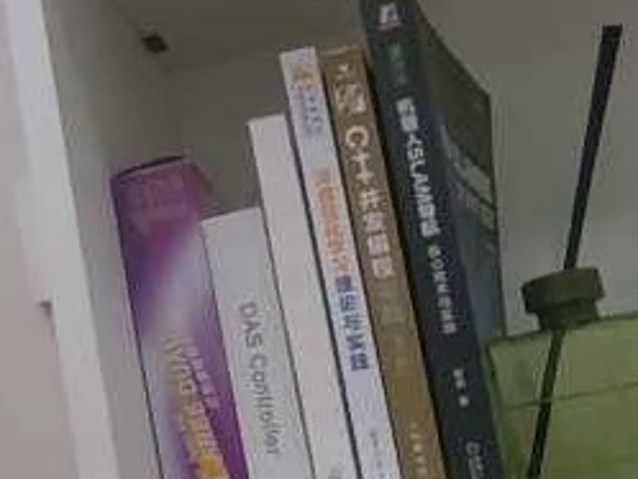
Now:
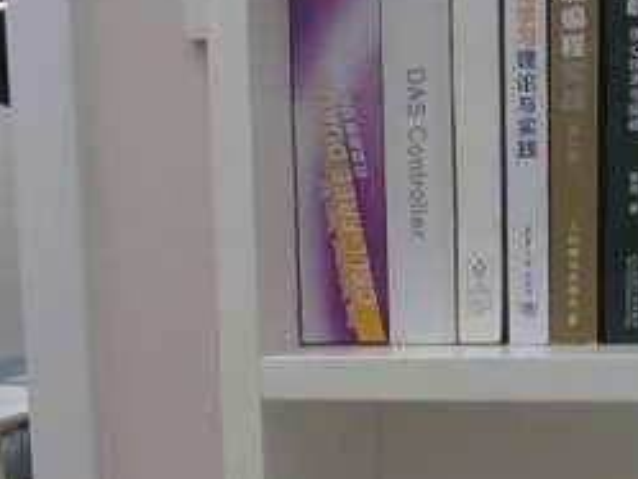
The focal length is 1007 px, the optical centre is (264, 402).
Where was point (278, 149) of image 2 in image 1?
[130, 392]
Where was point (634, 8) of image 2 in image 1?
[428, 230]
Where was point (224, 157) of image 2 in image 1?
[80, 406]
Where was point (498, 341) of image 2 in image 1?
out of view
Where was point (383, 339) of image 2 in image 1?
out of view
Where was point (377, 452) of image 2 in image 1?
out of view
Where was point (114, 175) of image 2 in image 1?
out of view
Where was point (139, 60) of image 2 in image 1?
out of view
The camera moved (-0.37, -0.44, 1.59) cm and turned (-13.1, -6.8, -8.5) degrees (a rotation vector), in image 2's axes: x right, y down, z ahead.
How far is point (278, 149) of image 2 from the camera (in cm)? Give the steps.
Match in image 1: (130, 392)
Lens distortion: small
Without the rotation = (130, 392) rotated by (13.1, 6.8, 8.5) degrees = (269, 147)
Disparity in x = 269 − 278 = -9 px, too small to triangulate
Depth by eye ≈ 44.8 cm
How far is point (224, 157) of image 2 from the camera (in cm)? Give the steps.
Match in image 1: (80, 406)
Lens distortion: small
Without the rotation = (80, 406) rotated by (13.1, 6.8, 8.5) degrees = (217, 155)
Disparity in x = 217 − 224 = -7 px, too small to triangulate
Depth by eye ≈ 41.8 cm
